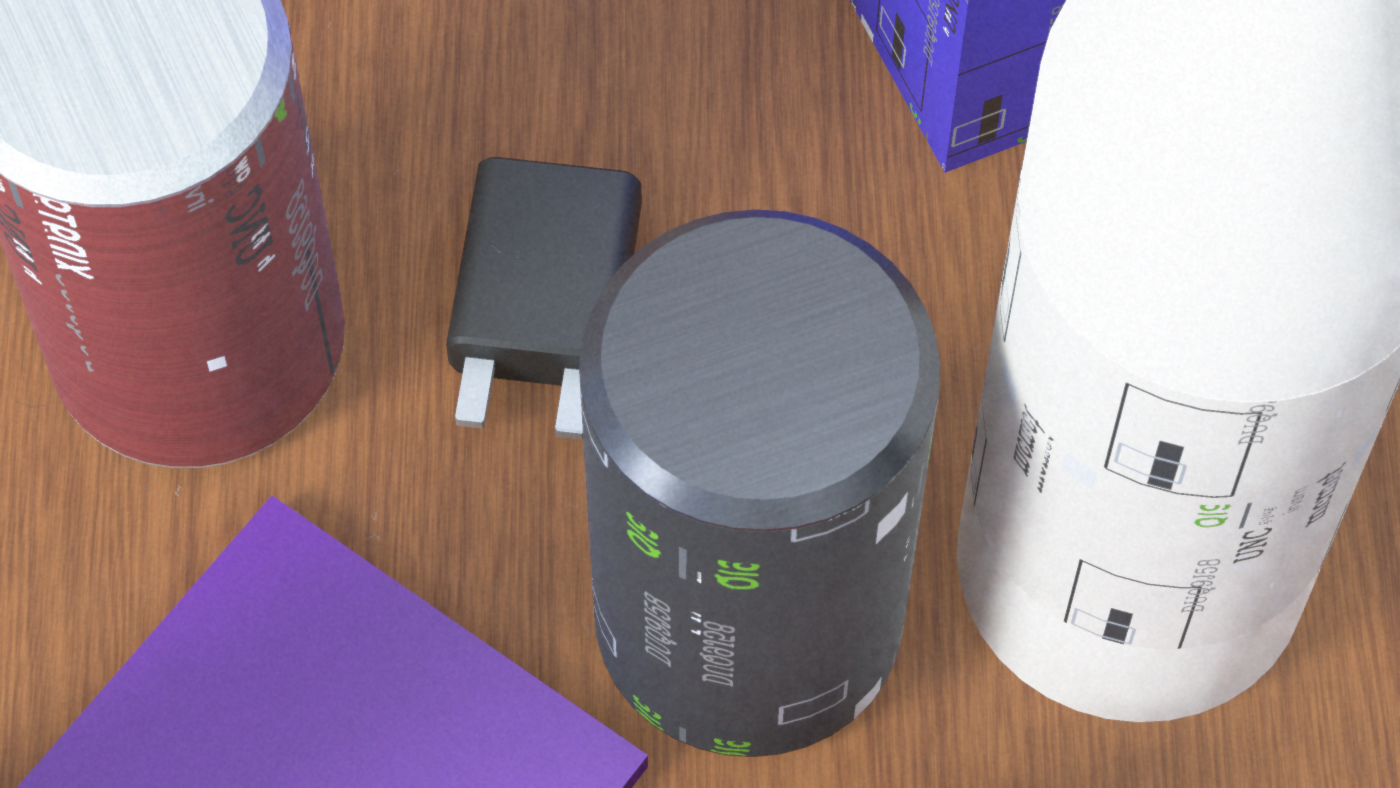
The can located at 167,222 lies at roughly 0.631 m from the camera.
The distance between the camera and the plug located at 536,277 comes out to 0.730 m.
The direct distance between the can located at 167,222 and the plug located at 536,277 works out to 0.119 m.
In camera coordinates, the spot at pixel 145,323 has a depth of 0.664 m.
